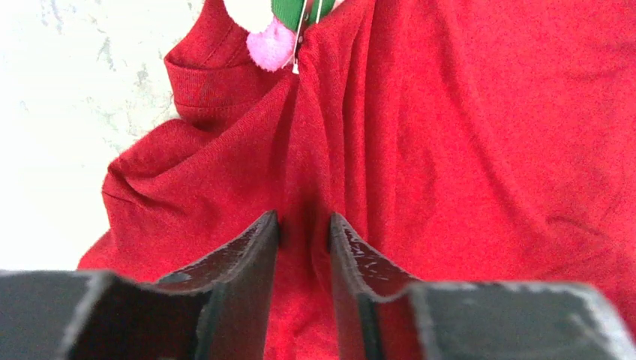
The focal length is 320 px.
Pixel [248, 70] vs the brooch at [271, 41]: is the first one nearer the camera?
no

